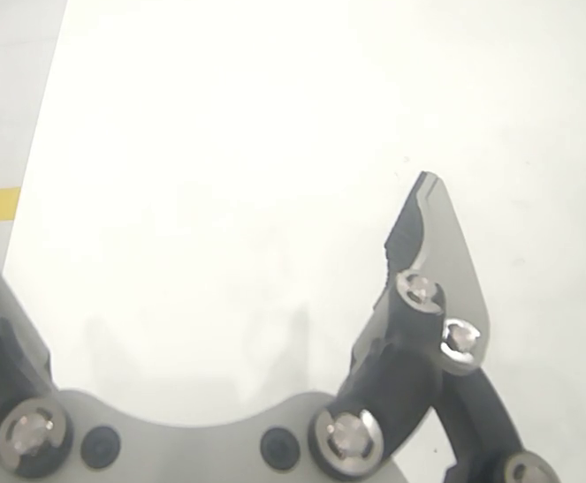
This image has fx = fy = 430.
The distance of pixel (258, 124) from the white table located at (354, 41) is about 126 millimeters.
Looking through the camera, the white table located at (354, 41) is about 378 millimeters away.
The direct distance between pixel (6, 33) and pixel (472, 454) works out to 1859 millimeters.
